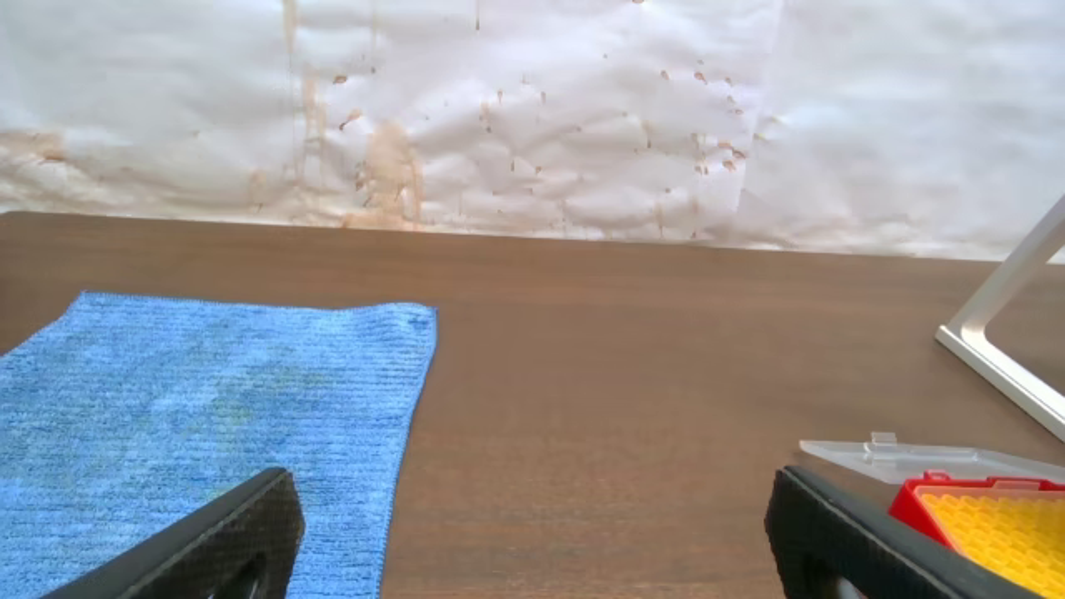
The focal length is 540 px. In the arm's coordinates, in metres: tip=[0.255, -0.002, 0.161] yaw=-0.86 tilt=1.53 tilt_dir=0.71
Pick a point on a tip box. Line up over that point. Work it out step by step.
Tip box: pixel (999, 516)
Going straight down, the gripper lands: below the picture
Offset right in the picture ≈ 0.214 m
Offset up in the picture ≈ 0.110 m
Picture right, in the arm's axes = (cos(yaw), sin(yaw)) = (cos(-0.86), sin(-0.86)) = (0.652, -0.758)
Picture up, in the arm's axes = (-sin(yaw), cos(yaw)) = (0.758, 0.652)
Move = offset right · picture right + offset up · picture up = 0.214 · (0.652, -0.758) + 0.110 · (0.758, 0.652) = (0.223, -0.090) m
New position = tip + move = (0.255, -0.002) + (0.223, -0.090) = (0.478, -0.092) m
Length of the move = √(0.223² + (-0.090)²) = 0.240 m
Already lined up (within 0.02 m)? 0.240 ≥ 0.02, so no
